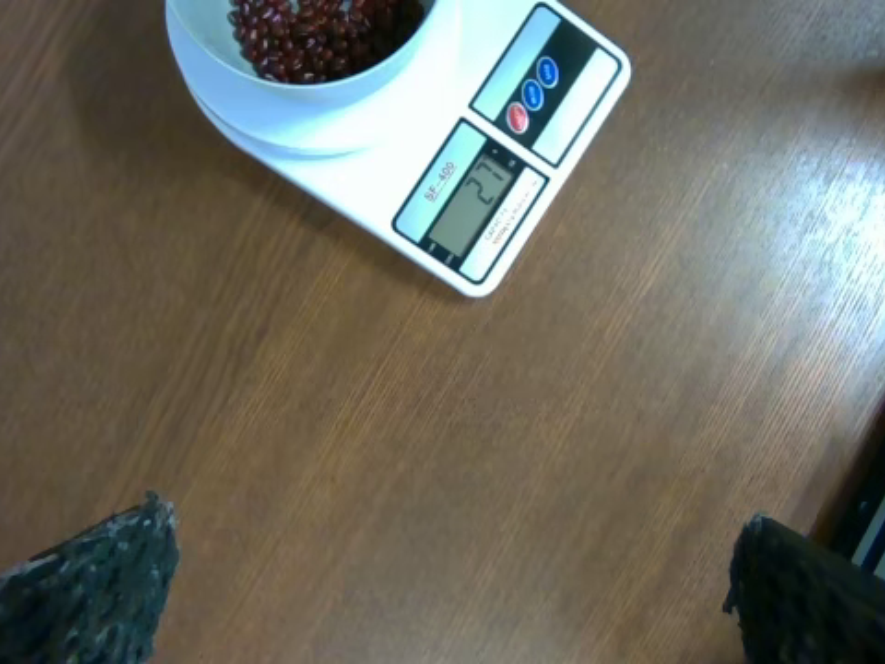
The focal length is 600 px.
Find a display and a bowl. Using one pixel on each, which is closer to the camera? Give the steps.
Display: pixel (489, 177), depth ≈ 30.8 cm
Bowl: pixel (218, 37), depth ≈ 26.3 cm
Depths: 26.3 < 30.8
Closer: bowl
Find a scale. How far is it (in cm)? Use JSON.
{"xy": [439, 157], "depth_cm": 30.4}
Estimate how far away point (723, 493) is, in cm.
32.2
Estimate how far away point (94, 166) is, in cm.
32.2
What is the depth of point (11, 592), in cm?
6.5
